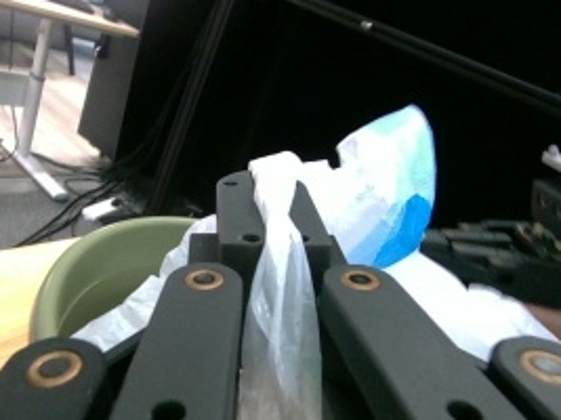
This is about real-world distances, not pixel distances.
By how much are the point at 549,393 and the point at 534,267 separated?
0.266m

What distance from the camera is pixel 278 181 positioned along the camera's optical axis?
0.116 meters

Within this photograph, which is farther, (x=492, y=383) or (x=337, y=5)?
(x=337, y=5)

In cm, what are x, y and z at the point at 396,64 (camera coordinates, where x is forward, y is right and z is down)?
(129.3, 30.8, -39.6)

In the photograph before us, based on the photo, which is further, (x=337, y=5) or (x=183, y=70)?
(x=183, y=70)

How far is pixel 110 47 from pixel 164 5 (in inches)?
15.06

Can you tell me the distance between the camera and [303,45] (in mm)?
1459

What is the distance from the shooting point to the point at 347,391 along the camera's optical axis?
0.073 m

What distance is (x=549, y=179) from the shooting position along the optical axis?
31.3 cm

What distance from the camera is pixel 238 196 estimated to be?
0.359ft

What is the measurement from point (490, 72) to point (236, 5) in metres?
0.787

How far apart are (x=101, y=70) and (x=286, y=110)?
94.4cm

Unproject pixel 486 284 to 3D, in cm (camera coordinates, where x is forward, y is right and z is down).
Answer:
(30.3, 12.9, 4.8)

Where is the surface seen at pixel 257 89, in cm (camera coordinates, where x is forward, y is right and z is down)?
(157.4, -8.4, -41.2)

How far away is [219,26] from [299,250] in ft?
5.008

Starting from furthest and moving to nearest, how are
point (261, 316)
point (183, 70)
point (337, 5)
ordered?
1. point (183, 70)
2. point (337, 5)
3. point (261, 316)

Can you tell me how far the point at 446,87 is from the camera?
1.223m

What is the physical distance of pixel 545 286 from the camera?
297mm

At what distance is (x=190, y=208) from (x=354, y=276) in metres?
1.779

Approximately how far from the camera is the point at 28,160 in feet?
6.257

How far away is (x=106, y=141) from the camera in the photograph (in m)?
1.945

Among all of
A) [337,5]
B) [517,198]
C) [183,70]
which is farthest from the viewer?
[183,70]
